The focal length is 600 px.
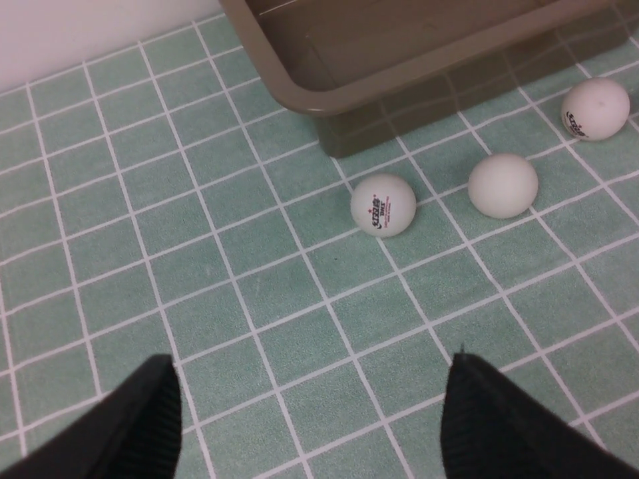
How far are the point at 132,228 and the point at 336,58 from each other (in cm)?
20.8

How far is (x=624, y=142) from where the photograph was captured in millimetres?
417

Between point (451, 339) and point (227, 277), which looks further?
point (227, 277)

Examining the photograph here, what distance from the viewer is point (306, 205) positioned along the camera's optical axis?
0.411 m

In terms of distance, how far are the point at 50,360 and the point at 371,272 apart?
0.207m

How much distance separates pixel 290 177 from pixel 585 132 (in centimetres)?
19.5

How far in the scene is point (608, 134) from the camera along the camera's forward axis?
396mm

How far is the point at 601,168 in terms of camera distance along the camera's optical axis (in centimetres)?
40.7

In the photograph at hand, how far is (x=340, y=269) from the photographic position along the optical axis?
0.383 m

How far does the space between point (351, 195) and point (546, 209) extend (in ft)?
0.415

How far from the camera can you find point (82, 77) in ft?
1.623

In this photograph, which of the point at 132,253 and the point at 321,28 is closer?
the point at 132,253

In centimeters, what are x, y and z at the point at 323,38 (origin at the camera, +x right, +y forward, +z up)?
(0.3, 49.2, 16.3)

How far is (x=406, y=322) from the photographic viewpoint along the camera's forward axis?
14.22 inches

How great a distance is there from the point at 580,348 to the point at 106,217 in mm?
316

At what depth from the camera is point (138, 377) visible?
0.333 feet

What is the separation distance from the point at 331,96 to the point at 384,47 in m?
0.166

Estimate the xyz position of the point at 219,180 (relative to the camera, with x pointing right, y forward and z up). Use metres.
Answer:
(-0.071, 0.429, 0.042)

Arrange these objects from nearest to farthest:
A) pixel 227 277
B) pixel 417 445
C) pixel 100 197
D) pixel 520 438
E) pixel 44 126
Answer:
pixel 520 438, pixel 417 445, pixel 227 277, pixel 100 197, pixel 44 126

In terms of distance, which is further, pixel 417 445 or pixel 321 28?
pixel 321 28

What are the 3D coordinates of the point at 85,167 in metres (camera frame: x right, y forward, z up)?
(-0.175, 0.445, 0.054)

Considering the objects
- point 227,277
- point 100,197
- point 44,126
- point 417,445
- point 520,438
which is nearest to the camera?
point 520,438

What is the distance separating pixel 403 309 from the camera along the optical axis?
366mm
